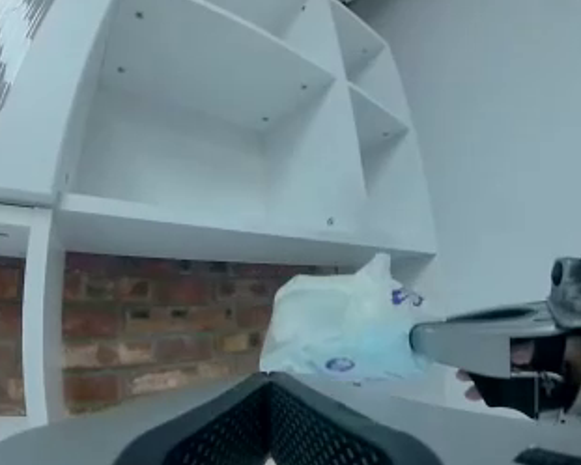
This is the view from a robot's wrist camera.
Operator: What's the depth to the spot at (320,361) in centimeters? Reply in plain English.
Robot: 18.1 centimeters, roughly.
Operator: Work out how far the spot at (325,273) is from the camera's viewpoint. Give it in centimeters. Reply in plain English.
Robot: About 81.9 centimeters.
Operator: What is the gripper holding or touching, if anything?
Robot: A white and pale blue plastic package.
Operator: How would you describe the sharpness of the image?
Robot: The image is somewhat soft and blurry, with limited fine detail.
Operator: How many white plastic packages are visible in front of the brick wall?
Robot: There is one white plastic package.
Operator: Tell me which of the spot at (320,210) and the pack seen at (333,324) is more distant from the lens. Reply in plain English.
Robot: The spot at (320,210), it's more distant.
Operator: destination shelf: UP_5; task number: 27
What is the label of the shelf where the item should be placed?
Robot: UP_5
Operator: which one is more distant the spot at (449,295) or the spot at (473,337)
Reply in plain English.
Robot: The spot at (449,295) is the farther one.
